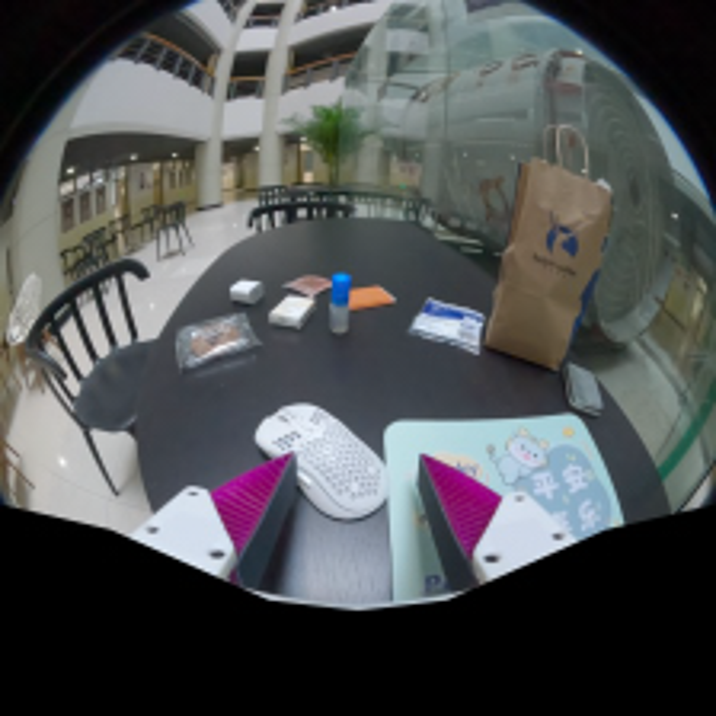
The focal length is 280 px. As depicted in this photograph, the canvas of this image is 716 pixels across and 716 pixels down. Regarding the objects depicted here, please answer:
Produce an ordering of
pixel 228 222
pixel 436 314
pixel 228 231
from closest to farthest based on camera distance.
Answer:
1. pixel 436 314
2. pixel 228 231
3. pixel 228 222

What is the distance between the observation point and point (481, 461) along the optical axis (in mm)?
232

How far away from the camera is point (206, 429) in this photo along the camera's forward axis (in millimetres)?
242

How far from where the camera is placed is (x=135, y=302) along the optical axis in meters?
2.196

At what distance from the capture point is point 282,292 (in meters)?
0.496

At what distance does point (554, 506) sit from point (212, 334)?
453 mm

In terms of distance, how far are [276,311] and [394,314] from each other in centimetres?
18.7

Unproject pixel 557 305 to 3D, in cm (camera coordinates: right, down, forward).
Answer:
(26.4, -6.8, 29.7)

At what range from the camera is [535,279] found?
29.6cm

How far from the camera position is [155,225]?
14.741 ft

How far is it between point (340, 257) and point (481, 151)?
55.72 inches

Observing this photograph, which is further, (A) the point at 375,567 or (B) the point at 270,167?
(B) the point at 270,167

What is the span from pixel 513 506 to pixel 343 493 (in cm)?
12.9

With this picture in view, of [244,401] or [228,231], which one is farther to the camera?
[228,231]

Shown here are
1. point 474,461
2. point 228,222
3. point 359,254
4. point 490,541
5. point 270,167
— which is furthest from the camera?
point 270,167

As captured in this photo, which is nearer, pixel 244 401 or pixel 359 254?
pixel 244 401

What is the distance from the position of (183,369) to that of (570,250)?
510 millimetres

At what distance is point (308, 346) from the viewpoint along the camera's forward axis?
36.4 cm

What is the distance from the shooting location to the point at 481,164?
51.39 inches

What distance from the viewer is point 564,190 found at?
220 millimetres

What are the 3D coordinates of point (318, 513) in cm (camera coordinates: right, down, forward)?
(-3.1, 12.1, 19.1)

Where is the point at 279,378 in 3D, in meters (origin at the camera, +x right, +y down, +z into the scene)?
(-0.090, 0.025, 0.312)

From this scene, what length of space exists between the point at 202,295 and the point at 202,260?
333.1 cm
